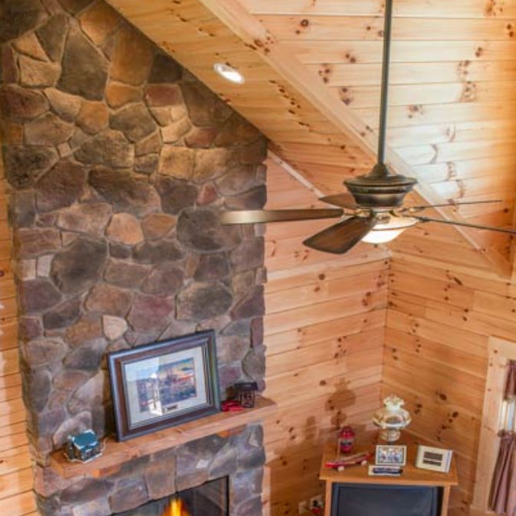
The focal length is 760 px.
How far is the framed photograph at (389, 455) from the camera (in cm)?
571.1
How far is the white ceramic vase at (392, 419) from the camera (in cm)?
593.4
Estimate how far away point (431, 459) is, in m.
5.762
